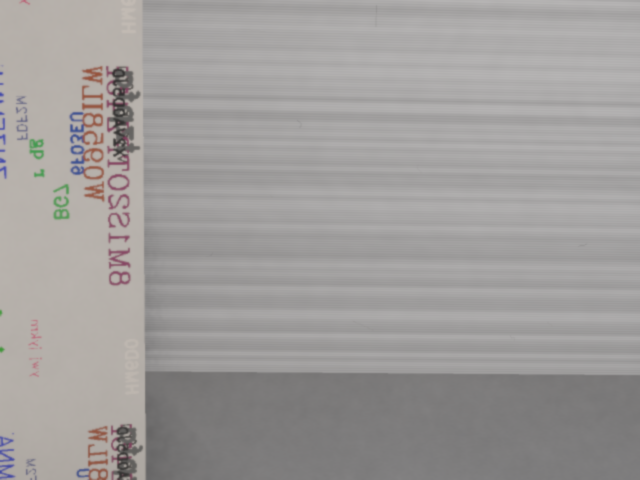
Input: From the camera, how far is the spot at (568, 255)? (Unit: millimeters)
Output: 268
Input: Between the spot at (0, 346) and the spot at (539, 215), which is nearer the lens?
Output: spot at (0, 346)
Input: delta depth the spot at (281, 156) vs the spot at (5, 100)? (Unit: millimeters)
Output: 99
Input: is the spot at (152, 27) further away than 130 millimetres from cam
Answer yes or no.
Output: yes
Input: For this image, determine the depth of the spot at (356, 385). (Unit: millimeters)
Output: 262
